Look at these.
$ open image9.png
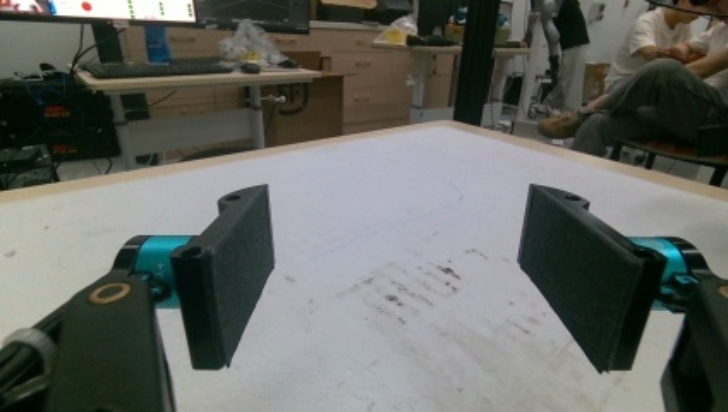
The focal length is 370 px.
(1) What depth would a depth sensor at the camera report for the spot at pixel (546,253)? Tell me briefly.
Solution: Roughly 0.10 meters from the viewpoint.
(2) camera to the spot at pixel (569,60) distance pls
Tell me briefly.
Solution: Roughly 3.11 meters.
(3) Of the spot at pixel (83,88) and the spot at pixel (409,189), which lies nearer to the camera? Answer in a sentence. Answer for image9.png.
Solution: It's the spot at pixel (409,189).
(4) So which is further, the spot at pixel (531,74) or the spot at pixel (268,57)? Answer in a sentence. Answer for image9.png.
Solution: The spot at pixel (531,74) is more distant.
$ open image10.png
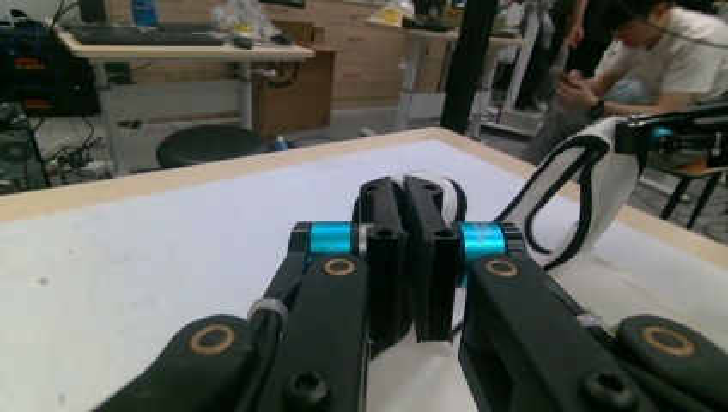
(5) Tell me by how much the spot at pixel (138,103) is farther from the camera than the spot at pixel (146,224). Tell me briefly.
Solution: Looks like 1.24 meters.
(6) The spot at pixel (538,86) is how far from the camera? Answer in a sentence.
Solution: I'd say 3.10 meters.
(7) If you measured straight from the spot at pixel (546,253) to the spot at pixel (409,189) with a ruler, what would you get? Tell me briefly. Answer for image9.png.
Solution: Looks like 0.25 meters.
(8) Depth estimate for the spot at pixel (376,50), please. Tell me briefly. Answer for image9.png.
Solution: Close to 2.87 meters.
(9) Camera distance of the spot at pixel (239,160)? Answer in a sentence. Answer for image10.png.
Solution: That's 0.47 meters.
